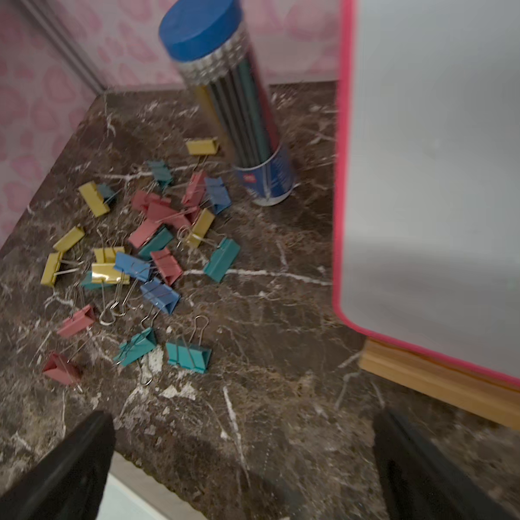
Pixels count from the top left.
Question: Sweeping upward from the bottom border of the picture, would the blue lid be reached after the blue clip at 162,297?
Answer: yes

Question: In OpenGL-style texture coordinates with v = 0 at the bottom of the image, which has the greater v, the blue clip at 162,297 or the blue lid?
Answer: the blue lid

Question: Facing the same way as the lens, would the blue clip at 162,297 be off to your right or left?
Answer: left

